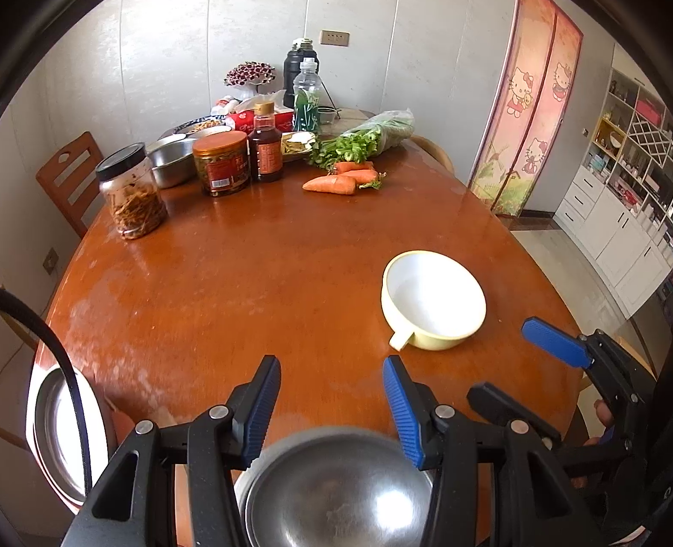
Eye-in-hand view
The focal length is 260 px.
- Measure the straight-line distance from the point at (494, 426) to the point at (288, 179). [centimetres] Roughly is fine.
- Measured in 3D, the distance from the point at (494, 426) to the point at (288, 179) is 49 cm.
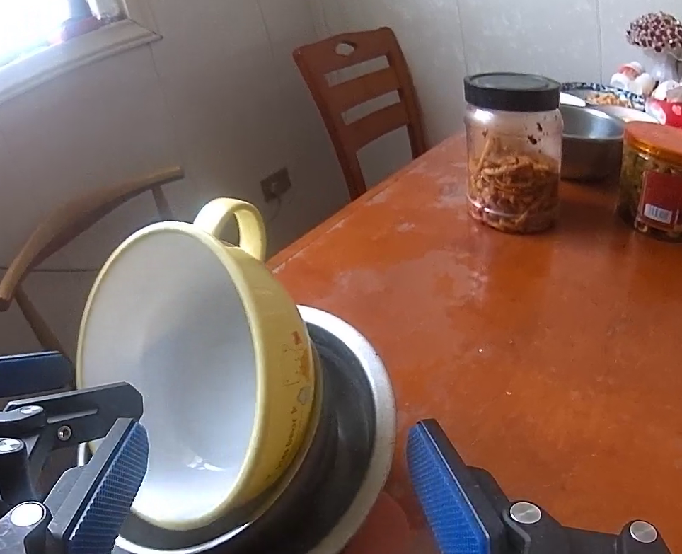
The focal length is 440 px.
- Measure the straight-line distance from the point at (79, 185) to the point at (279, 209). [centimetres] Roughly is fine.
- Measured in 3D, the distance from the point at (79, 185) to the point at (279, 209) is 66 cm.
